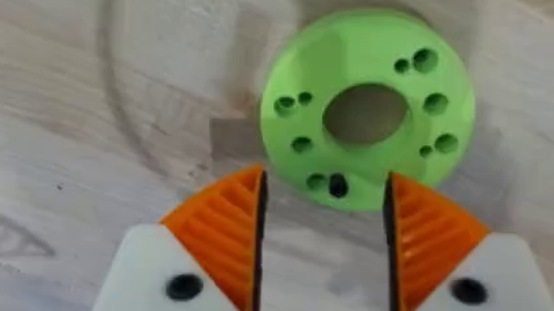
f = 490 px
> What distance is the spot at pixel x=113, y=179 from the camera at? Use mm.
249 mm.
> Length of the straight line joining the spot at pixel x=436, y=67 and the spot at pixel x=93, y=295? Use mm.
222 mm.
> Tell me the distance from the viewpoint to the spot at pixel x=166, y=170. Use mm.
244 mm.
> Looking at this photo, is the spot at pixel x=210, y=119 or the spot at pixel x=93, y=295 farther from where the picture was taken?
The spot at pixel x=93, y=295.
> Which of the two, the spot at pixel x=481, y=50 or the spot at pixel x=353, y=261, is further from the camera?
The spot at pixel x=353, y=261.
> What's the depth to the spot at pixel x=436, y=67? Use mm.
189 mm.
